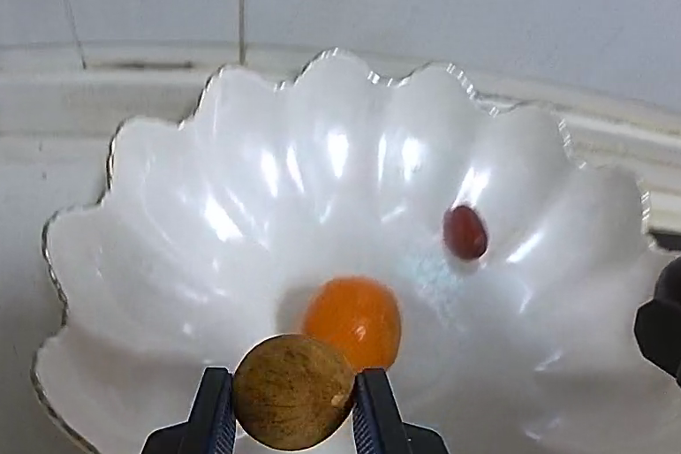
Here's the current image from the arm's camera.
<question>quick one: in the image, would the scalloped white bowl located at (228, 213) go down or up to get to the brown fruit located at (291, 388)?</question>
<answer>down</answer>
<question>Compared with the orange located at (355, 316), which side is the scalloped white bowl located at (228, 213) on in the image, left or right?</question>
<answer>left</answer>
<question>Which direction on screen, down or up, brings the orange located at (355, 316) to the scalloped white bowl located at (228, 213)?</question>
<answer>up</answer>
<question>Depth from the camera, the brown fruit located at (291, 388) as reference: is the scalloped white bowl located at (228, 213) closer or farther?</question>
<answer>farther</answer>
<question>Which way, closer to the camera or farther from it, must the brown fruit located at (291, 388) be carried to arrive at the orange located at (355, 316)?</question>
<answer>farther</answer>
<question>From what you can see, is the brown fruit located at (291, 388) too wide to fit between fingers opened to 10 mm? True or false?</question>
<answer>true</answer>
